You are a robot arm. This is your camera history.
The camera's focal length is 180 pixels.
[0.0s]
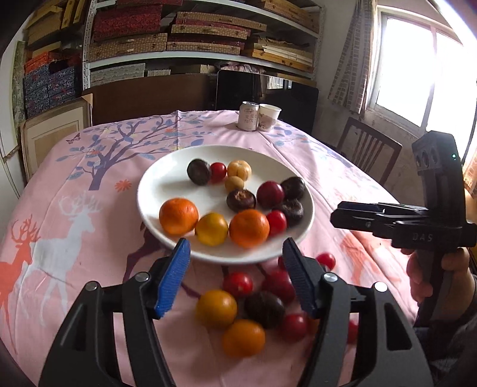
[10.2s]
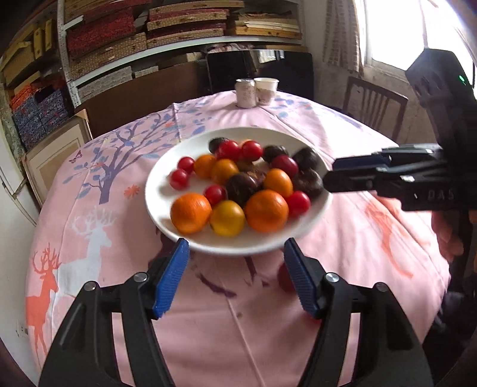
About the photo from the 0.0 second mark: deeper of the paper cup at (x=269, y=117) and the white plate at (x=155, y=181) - The paper cup.
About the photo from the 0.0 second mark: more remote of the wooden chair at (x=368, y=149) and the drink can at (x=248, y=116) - The wooden chair.
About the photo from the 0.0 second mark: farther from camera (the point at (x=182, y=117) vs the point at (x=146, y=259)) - The point at (x=182, y=117).
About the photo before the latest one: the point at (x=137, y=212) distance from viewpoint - 0.237 m.
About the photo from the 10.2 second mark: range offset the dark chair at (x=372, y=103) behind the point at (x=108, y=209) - 0.406 m.
